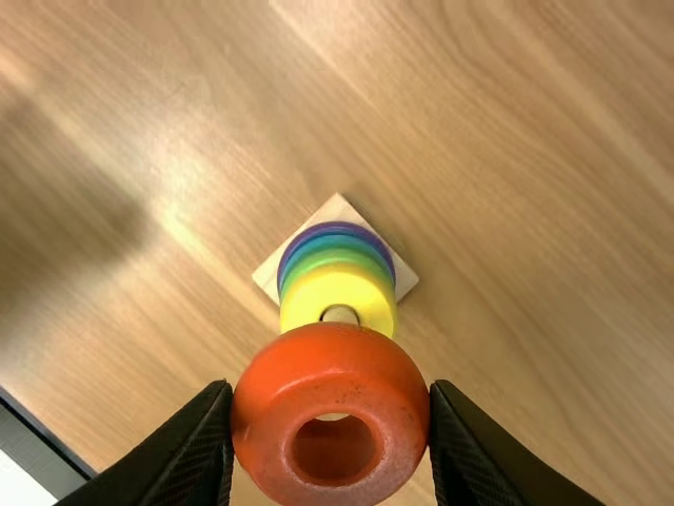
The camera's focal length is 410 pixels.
Operator: In this image, which is closer: the point at (256, 188) or the point at (334, 467)?
Robot: the point at (334, 467)
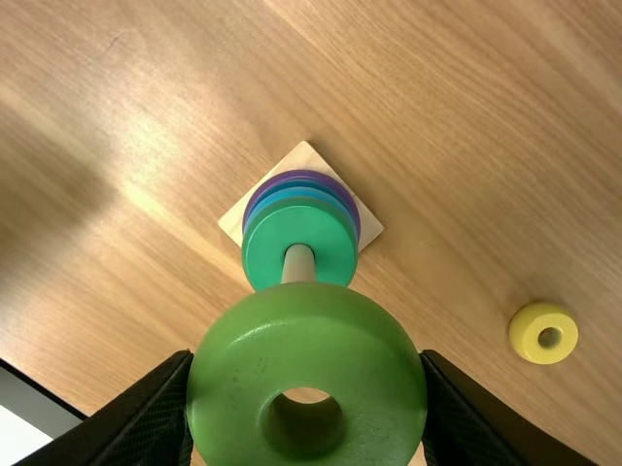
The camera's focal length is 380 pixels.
Operator: In this image, which is closer: the point at (348, 148) or the point at (552, 422)?
Robot: the point at (348, 148)
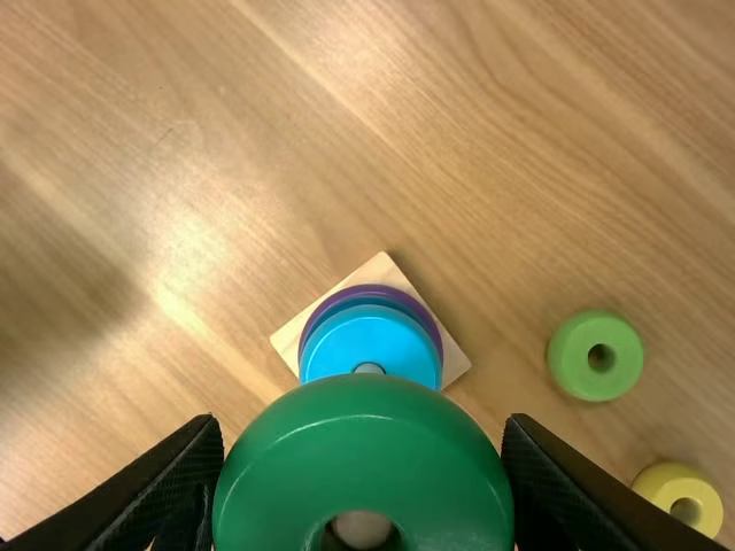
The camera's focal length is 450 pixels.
Operator: In this image, which is closer: the point at (194, 92) or the point at (209, 429)?
Robot: the point at (209, 429)
